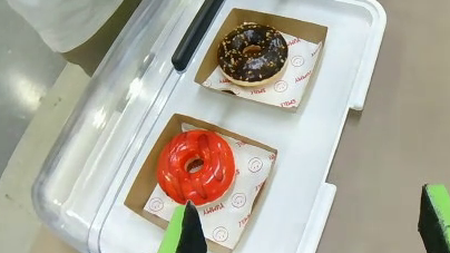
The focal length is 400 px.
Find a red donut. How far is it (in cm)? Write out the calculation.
Pixel: (197, 164)
Opposite edges: (169, 195), (224, 139)
Apparent span = sqrt((224 - 169)**2 + (195 - 139)**2) = 78 px
Actual span ~ 9.1 cm
Depth = focal length * actual span / apparent span = 400 * 9.1 / 78 = 46.7 cm
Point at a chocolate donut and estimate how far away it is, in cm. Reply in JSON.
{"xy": [254, 51], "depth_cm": 52.5}
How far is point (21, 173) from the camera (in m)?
1.441
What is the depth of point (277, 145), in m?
0.480
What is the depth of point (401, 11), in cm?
57.4
